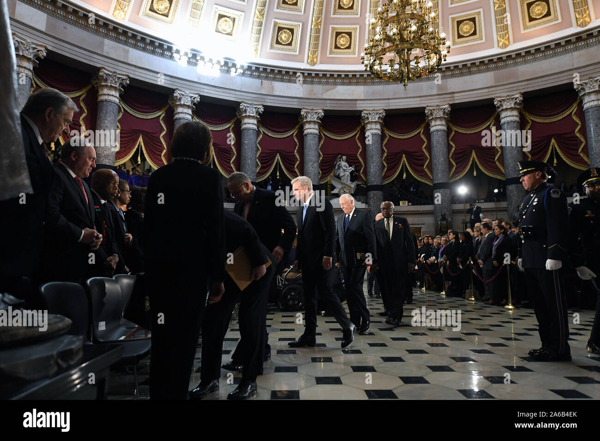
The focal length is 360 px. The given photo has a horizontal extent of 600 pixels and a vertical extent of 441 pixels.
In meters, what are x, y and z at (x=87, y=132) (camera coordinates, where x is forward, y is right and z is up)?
(12.38, -7.39, 3.06)

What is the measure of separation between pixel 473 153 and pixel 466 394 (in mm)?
14762

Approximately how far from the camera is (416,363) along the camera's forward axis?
325cm

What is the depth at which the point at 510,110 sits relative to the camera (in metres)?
14.5

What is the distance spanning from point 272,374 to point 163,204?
1846mm

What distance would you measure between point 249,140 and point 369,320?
1183 cm

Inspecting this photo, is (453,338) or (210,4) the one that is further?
(210,4)

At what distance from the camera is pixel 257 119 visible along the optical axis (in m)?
15.4

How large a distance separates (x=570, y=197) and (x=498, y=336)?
1281 cm

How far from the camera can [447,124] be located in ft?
51.5

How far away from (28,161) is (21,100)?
11.0m

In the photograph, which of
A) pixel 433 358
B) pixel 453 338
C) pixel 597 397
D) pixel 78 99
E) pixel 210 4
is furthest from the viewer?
pixel 210 4

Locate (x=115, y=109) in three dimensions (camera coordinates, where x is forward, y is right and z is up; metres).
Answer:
(12.75, -6.63, 4.00)

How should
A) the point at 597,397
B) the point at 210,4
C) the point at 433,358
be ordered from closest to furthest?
1. the point at 597,397
2. the point at 433,358
3. the point at 210,4

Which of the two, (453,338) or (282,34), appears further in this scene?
(282,34)

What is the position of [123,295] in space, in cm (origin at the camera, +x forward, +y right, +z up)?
(281, -139, -59)

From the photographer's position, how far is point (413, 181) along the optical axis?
17812 millimetres

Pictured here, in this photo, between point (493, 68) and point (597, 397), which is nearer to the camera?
point (597, 397)

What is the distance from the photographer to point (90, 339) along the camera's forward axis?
2.21 meters

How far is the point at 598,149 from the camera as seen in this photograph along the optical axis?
1275 centimetres

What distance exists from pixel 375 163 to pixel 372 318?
35.5 feet

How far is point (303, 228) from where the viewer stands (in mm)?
4047

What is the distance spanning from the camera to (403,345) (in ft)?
13.1
